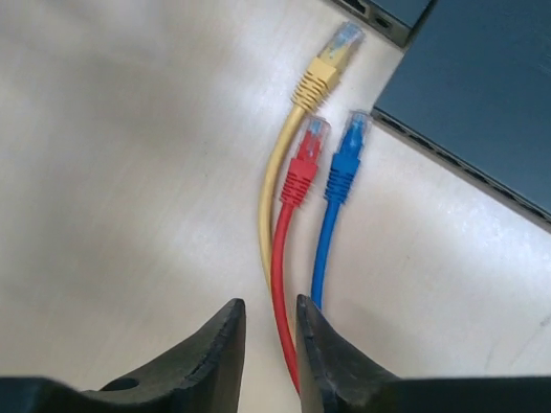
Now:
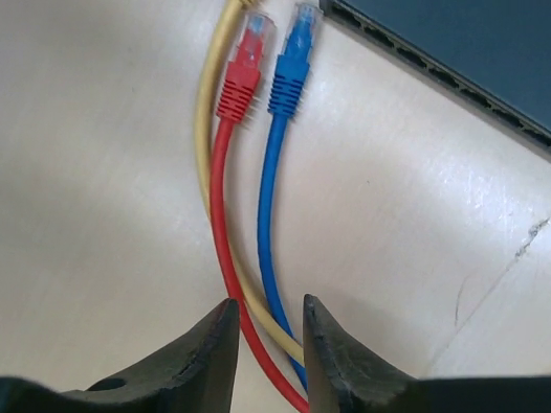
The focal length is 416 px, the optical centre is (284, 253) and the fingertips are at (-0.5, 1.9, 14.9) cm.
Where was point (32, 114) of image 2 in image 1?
[120, 191]
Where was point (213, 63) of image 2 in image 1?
[277, 156]
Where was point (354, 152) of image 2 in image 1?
[397, 231]
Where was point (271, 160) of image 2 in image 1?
[325, 239]
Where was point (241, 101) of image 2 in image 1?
[301, 190]
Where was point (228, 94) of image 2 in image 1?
[290, 184]
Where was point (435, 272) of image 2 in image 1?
[467, 338]
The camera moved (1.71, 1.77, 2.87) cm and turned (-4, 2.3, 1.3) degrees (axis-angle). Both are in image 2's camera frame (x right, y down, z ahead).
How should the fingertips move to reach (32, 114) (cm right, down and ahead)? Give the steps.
Match in image 1: (120, 191)
Lens distortion: small
With the camera's turn undone = (120, 191) rotated by (4, -2.3, -1.3) degrees = (96, 164)
Parallax in x = 96 - 32 = 64 px
Pixels from centre = 96 - 284 = -188 px
Depth = (focal length * move right - pixels from centre * move ahead) / parallax = (416 * 1.71 - (-188) * 2.87) / 64 = (711.36 - (-539.56)) / 64 = 1250.92 / 64 = 19.5 cm
Right of the camera: about -12.0 cm
Down from the camera: about -6.7 cm
From the fingertips = (right, down, depth) - fingertips = (-12.0, -6.7, 19.5) - (-0.5, 1.9, 14.9) = (-11.5, -8.6, 4.6) cm
Between the fingers? no
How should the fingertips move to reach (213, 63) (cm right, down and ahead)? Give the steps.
Match in image 1: (277, 156)
Lens distortion: small
With the camera's turn undone = (277, 156) rotated by (4, -2.3, -1.3) degrees = (257, 125)
Parallax in y = 125 - 63 = 62 px
Pixels from centre = 125 - 253 = -128 px
Depth = (focal length * move down - pixels from centre * move ahead) / parallax = (416 * 1.77 - (-128) * 2.87) / 62 = (736.32 - (-367.36)) / 62 = 1103.68 / 62 = 17.8 cm
Right of the camera = (x - centre x) * depth / focal length = (213 - 284) * 17.8 / 416 = -3.0 cm
Down from the camera = (y - centre y) * depth / focal length = (63 - 253) * 17.8 / 416 = -8.1 cm
From the fingertips = (right, down, depth) - fingertips = (-3.0, -8.1, 17.8) - (-0.5, 1.9, 14.9) = (-2.5, -10.0, 2.9) cm
Between the fingers? no
